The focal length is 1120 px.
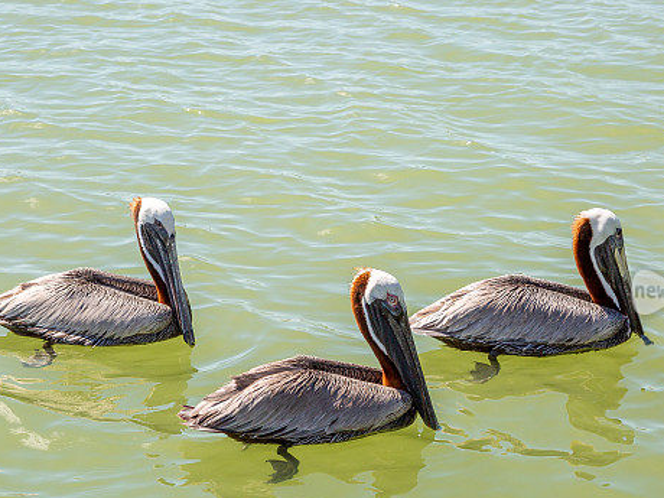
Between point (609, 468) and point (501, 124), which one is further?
point (501, 124)

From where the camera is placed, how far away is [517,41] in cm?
1154

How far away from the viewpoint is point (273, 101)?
1039cm

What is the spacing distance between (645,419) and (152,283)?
3121mm

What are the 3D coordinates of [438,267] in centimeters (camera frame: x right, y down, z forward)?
(73, 13, 770)

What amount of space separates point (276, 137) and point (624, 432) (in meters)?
4.66

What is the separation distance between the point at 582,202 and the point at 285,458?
3.80m

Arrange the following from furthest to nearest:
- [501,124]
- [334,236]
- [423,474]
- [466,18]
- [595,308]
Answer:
[466,18] > [501,124] > [334,236] > [595,308] > [423,474]

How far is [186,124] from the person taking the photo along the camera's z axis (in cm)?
996

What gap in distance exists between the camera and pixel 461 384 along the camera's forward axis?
21.5 ft

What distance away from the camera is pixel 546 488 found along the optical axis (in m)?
5.51

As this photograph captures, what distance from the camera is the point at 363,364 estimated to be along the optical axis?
680cm

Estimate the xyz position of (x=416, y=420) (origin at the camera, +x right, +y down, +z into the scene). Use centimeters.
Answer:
(47, 96, 617)

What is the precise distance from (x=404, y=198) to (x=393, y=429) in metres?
3.03

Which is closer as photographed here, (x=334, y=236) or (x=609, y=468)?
(x=609, y=468)

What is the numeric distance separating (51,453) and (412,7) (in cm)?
802

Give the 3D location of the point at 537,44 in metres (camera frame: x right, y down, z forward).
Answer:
(2.10, -2.09, 11.43)

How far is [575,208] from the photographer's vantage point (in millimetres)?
8439

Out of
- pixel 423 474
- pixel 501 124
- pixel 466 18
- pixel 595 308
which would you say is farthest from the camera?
pixel 466 18

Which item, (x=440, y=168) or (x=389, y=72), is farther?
(x=389, y=72)

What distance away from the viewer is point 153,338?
6.76 m

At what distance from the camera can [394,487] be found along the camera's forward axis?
18.2 feet

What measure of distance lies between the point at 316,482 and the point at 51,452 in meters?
1.39
